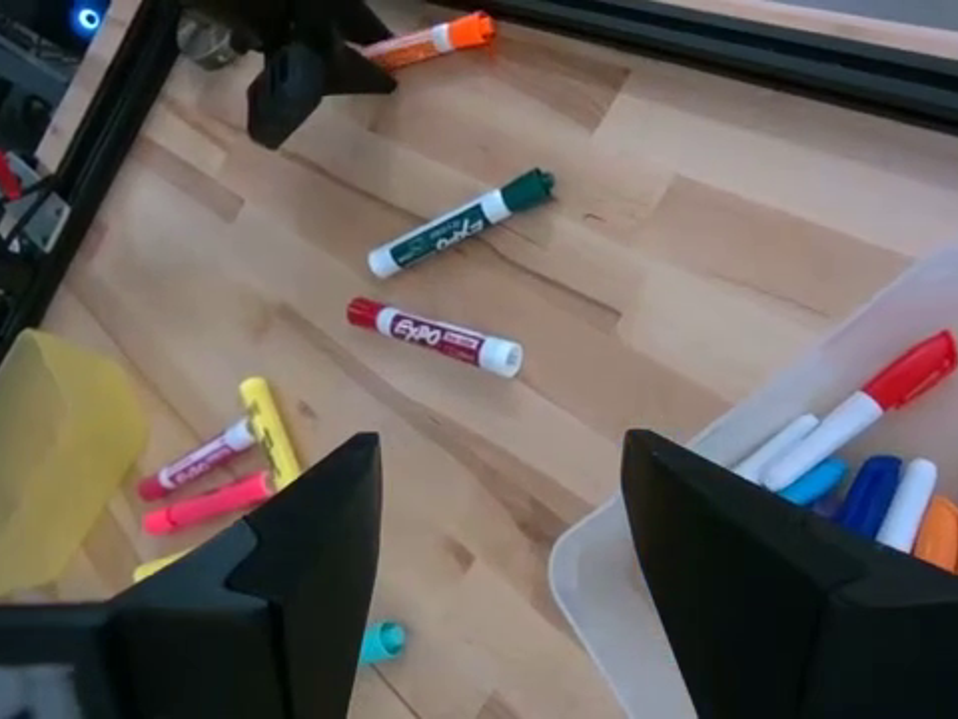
Suppose the picture is drawn on a screen starting at its bottom row. Which shows up first, the green marker at (525, 192) or the orange marker at (402, 50)?
the green marker
If this image loads line by line from the top down, which of the green marker at (525, 192) or the orange marker at (402, 50) appears on screen first?
the orange marker
